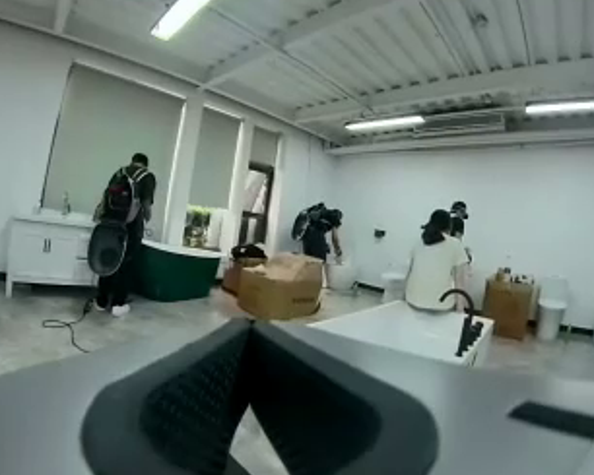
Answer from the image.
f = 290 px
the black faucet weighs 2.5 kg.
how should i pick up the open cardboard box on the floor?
support it from underneath with both hands
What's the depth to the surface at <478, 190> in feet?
13.3
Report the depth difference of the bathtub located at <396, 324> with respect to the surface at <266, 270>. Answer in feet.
-4.3
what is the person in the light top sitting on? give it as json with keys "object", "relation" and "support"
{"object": "person in light top", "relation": "on", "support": "edge of white bathtub"}
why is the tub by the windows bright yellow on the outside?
it's not yellow, the outside of that tub is dark green.
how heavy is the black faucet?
the black faucet weighs 2.5 kg.
